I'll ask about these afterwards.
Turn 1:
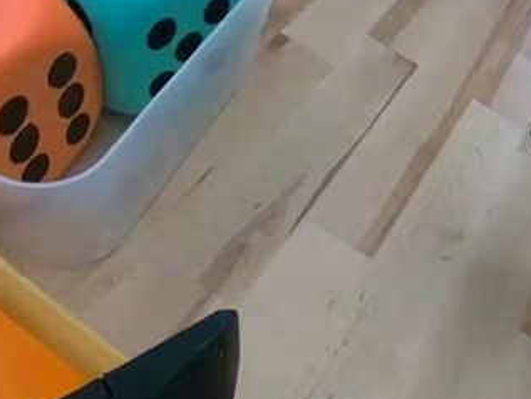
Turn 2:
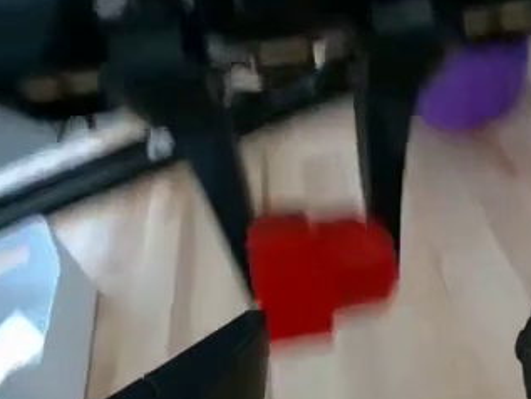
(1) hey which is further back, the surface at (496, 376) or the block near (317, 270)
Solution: surface at (496, 376)
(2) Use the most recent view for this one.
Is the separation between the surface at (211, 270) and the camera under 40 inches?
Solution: Yes.
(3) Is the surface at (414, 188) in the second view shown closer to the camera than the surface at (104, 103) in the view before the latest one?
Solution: No.
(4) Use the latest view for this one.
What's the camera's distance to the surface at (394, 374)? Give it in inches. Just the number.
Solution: 12.9
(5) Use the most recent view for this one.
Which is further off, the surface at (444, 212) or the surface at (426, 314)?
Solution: surface at (444, 212)
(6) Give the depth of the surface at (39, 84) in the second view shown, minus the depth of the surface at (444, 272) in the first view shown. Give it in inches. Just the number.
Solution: -4.6
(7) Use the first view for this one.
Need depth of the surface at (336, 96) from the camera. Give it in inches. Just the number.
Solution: 13.6
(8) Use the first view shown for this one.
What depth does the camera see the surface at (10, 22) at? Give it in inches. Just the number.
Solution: 8.8
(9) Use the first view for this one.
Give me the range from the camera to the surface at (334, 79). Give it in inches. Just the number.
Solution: 13.9
